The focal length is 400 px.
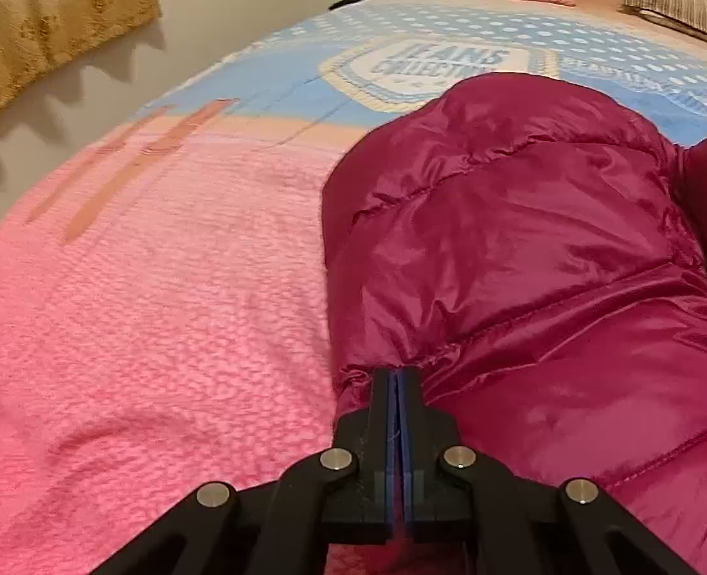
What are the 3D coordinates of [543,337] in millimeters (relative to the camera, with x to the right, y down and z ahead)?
(52, 14, 99)

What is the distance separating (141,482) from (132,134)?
45.7 centimetres

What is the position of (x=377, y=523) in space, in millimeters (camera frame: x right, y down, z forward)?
(4, 43, 62)

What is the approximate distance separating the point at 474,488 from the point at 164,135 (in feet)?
1.563

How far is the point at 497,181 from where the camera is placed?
12.6 cm

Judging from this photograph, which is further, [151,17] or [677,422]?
[151,17]

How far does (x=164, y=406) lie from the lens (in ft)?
0.577

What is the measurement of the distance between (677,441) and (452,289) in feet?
0.260

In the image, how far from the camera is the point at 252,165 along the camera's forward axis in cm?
32.0

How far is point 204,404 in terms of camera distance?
0.577ft

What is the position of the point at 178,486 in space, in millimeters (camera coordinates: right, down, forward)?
(-79, 89, 148)

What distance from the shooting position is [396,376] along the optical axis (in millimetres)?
108

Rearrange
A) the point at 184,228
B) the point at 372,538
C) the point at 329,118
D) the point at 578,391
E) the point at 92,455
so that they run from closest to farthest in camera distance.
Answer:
the point at 372,538 → the point at 578,391 → the point at 92,455 → the point at 184,228 → the point at 329,118

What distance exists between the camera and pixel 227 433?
0.538 feet

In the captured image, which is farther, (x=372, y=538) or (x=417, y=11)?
(x=417, y=11)

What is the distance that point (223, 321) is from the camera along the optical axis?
0.210m

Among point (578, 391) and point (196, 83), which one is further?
point (196, 83)

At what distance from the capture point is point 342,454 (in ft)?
0.251

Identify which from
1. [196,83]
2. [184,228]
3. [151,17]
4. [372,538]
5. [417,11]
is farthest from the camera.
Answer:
[151,17]

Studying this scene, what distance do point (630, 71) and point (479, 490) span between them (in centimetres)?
66.9

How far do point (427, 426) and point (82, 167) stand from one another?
51.8 centimetres

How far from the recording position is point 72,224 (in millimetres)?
312

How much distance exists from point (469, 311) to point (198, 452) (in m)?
0.134
